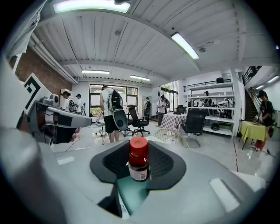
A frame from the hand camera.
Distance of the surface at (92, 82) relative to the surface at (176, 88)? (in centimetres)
The estimated distance from the surface at (92, 82) to the surface at (176, 88) is 628 centimetres.
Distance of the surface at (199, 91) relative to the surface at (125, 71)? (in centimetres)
The estimated distance from the surface at (199, 91) to the surface at (125, 71) is 661 centimetres.
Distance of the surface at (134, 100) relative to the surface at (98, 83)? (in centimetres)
The estimated distance from the surface at (134, 100) to the surface at (98, 83) is 284 centimetres.
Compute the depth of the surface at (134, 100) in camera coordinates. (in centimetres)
The camera is separated from the surface at (134, 100) by 508 centimetres.
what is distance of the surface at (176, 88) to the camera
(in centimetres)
The z-distance from the camera to the surface at (176, 88) is 488 centimetres.
